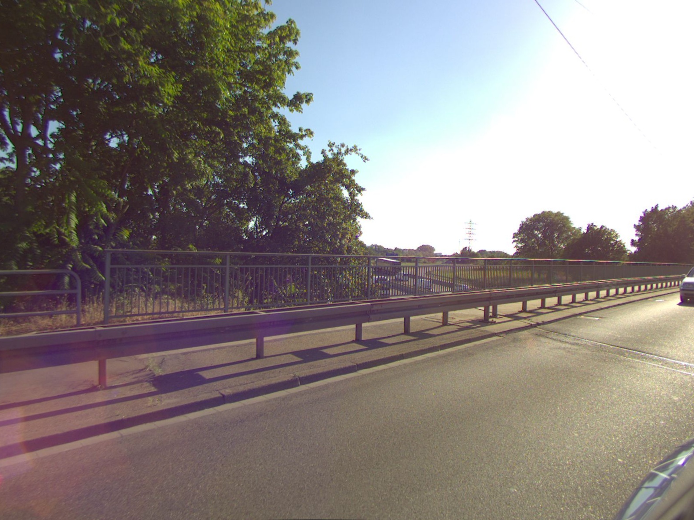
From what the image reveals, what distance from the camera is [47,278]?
8.89m

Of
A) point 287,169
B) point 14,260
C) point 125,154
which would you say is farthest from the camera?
point 287,169

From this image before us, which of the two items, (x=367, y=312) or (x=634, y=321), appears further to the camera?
(x=634, y=321)

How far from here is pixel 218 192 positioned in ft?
44.8

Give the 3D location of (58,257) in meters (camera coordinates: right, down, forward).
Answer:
(-5.78, -0.04, 8.23)

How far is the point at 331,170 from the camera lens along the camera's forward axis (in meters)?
14.6

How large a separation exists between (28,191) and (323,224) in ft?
28.2

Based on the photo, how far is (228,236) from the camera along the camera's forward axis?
1301 cm

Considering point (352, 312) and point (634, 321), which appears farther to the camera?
point (634, 321)

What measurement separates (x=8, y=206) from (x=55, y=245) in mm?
1696

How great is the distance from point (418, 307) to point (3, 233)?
314 inches

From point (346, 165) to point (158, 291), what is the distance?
768 cm

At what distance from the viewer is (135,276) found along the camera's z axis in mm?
9511

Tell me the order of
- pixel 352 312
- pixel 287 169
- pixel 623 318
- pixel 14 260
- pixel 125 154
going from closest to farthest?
pixel 352 312 → pixel 14 260 → pixel 125 154 → pixel 623 318 → pixel 287 169

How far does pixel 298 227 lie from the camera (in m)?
15.8

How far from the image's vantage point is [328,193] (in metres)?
16.0

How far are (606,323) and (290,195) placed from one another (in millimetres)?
9818

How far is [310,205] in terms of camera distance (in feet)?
53.1

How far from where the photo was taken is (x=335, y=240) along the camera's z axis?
48.8 feet

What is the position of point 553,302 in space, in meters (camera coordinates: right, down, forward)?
(6.21, 1.24, 13.51)

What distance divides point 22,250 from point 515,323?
36.7 ft

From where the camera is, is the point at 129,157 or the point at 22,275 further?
the point at 129,157

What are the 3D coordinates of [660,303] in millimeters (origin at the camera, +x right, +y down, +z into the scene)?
(10166, 1376, 14798)
